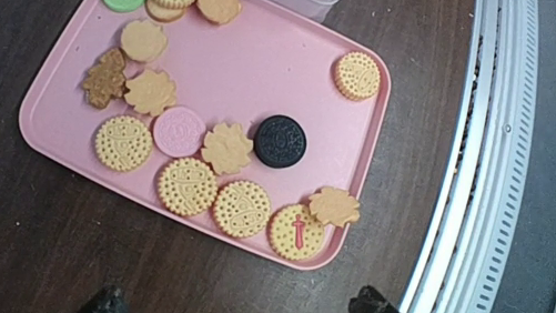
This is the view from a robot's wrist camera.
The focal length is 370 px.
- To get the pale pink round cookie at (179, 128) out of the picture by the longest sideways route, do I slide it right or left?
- right
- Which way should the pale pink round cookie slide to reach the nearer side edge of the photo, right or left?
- left
